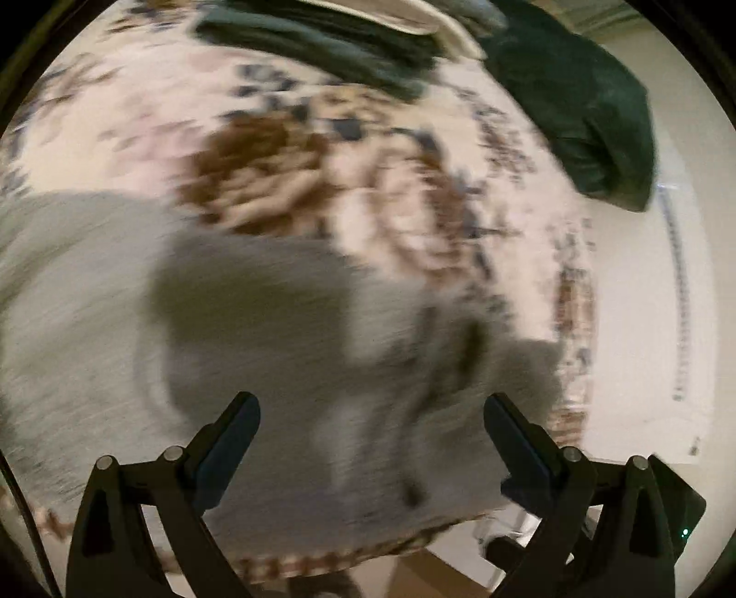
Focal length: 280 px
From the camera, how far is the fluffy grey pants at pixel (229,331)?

about 18.5 centimetres

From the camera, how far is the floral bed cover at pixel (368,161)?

about 25.7 centimetres

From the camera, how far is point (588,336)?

about 61.9 centimetres

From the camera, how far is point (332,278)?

about 23.0 centimetres

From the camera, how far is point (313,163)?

about 22.6 centimetres

